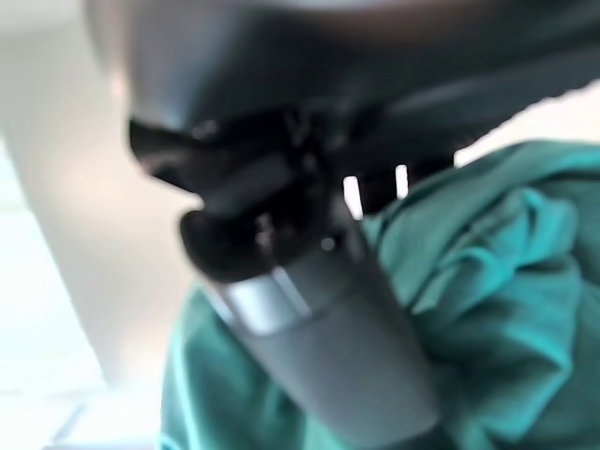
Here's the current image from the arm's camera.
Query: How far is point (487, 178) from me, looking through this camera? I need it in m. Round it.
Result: Approximately 0.10 meters.
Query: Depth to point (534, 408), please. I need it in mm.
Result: Depth: 85 millimeters.
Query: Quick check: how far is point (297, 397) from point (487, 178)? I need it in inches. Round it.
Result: That's roughly 4 inches.
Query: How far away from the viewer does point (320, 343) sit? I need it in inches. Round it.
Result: Maybe 3 inches.
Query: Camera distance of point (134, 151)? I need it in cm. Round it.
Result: Approximately 7 centimeters.
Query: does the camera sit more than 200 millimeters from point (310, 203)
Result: no
